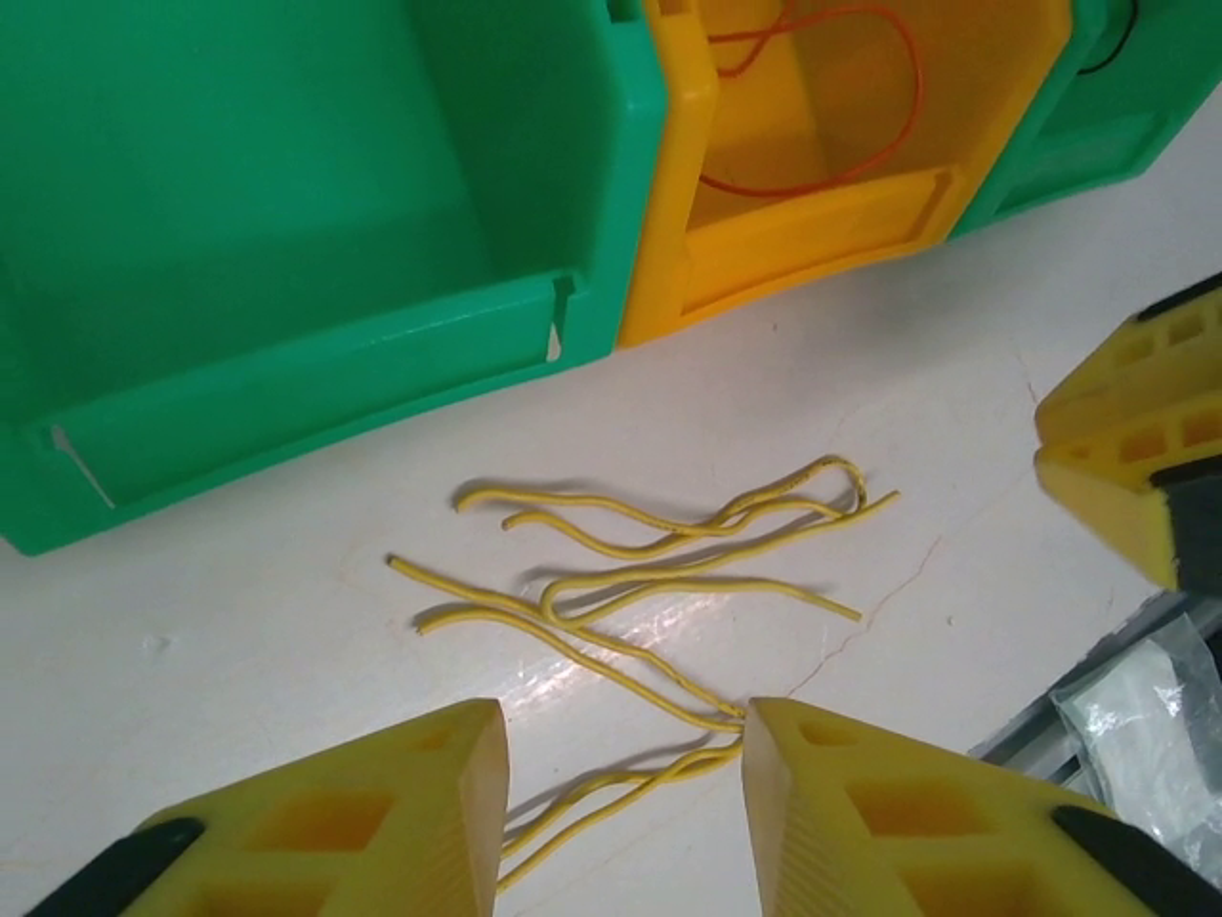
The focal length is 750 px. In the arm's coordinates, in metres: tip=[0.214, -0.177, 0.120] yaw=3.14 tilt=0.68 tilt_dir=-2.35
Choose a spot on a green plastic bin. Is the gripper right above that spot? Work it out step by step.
Green plastic bin: pixel (298, 224)
Where the gripper would land: (415, 608)
Gap right in the picture: about -0.027 m
Gap up in the picture: about 0.091 m
Picture right, in the arm's axes = (cos(yaw), sin(yaw)) = (cos(3.14), sin(3.14)) = (-1.000, 0.002)
Picture up, in the arm's axes = (-sin(yaw), cos(yaw)) = (-0.002, -1.000)
Move = gap right * picture right + gap up * picture up = -0.027 * (-1.000, 0.002) + 0.091 * (-0.002, -1.000) = (0.027, -0.091) m
Target = tip + move = (0.214, -0.177) + (0.027, -0.091) = (0.241, -0.268) m
Distance to move = sqrt(0.027^2 + (-0.091)^2) = 0.095 m
Lined up (within 0.02 m)? 0.095 >= 0.02, so no
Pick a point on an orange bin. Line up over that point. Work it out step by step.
Orange bin: pixel (829, 90)
Where the gripper would land: (415, 608)
Gap right in the picture: about 0.123 m
Gap up in the picture: about 0.148 m
Picture right, in the arm's axes = (cos(yaw), sin(yaw)) = (cos(3.14), sin(3.14)) = (-1.000, 0.002)
Picture up, in the arm's axes = (-sin(yaw), cos(yaw)) = (-0.002, -1.000)
Move = gap right * picture right + gap up * picture up = 0.123 * (-1.000, 0.002) + 0.148 * (-0.002, -1.000) = (-0.123, -0.148) m
Target = tip + move = (0.214, -0.177) + (-0.123, -0.148) = (0.091, -0.325) m
Distance to move = sqrt((-0.123)^2 + (-0.148)^2) = 0.192 m
Already lined up (within 0.02 m)? 0.192 >= 0.02, so no
